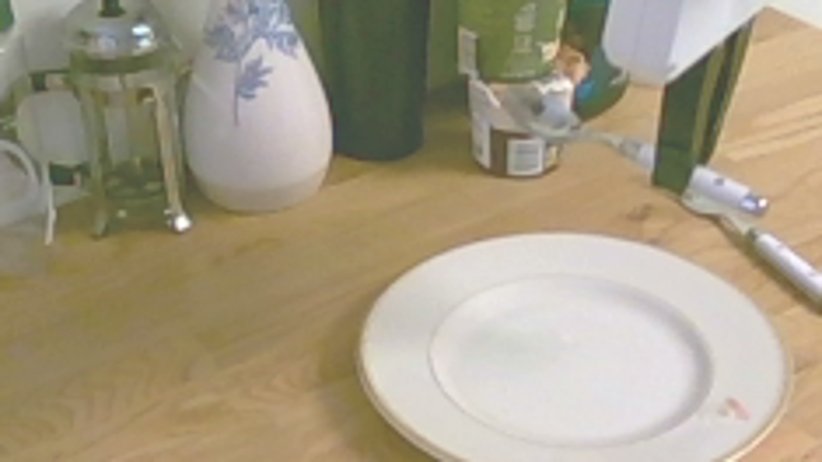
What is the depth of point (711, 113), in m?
0.734
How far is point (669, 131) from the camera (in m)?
0.747
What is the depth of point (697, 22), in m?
0.642
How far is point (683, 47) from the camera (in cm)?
64.0
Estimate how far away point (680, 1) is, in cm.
61.5
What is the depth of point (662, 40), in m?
0.624
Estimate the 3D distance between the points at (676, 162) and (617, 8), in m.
0.148
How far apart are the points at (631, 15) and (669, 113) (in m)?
0.122
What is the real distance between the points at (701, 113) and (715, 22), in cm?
7.4
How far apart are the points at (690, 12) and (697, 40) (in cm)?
2.4
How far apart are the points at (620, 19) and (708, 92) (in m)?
0.105
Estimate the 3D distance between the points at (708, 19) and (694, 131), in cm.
9.5
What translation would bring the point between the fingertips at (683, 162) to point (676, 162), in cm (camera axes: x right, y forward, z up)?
-0.6, -1.0, -0.1
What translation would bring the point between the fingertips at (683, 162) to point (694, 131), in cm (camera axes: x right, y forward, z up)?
-0.1, -3.1, 1.3
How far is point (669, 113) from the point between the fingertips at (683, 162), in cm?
3.8
